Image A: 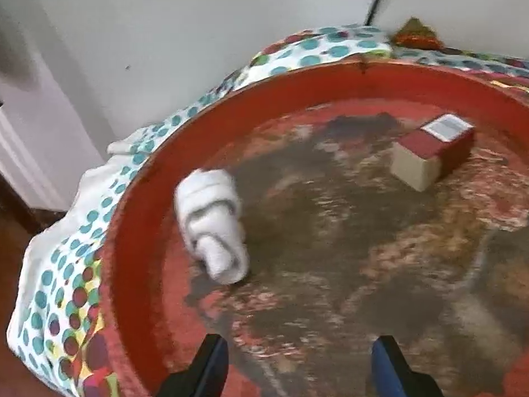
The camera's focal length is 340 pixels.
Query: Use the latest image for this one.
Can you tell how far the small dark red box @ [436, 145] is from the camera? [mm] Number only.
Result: 202
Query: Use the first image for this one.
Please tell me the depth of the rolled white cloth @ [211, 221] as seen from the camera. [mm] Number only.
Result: 178
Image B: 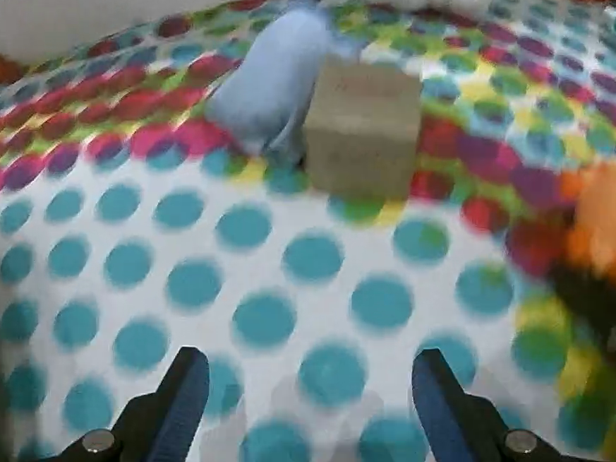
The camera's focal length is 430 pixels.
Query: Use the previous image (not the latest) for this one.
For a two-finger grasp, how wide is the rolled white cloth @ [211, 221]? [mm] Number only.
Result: 34
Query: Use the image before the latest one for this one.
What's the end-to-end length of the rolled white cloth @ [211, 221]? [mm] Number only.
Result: 67
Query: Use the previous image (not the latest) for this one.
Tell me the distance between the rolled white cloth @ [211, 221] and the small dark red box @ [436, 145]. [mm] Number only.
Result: 147
